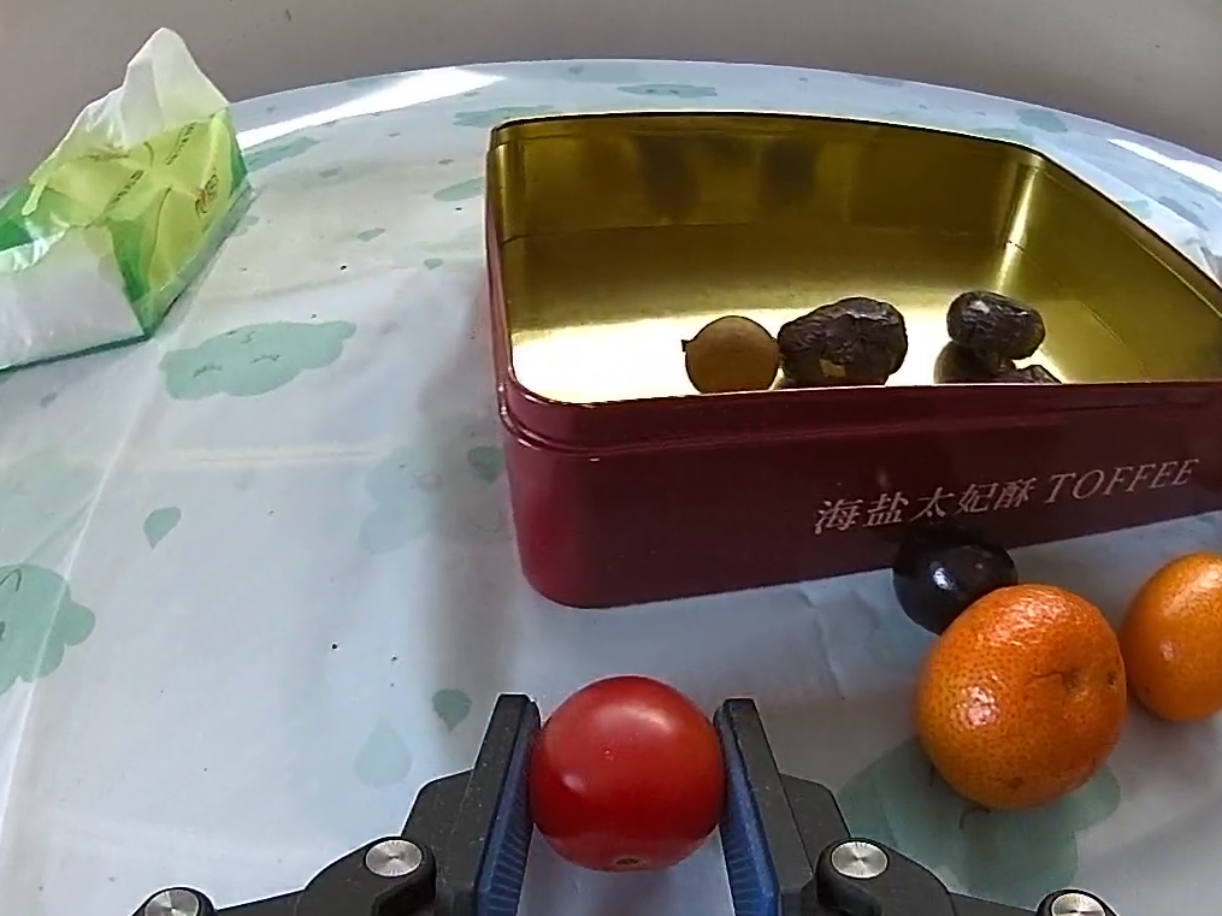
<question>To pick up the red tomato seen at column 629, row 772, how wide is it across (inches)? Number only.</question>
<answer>1.1</answer>
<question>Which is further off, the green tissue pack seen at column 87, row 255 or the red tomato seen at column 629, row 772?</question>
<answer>green tissue pack</answer>
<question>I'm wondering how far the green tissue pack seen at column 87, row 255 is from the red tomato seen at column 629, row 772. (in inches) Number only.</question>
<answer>10.0</answer>
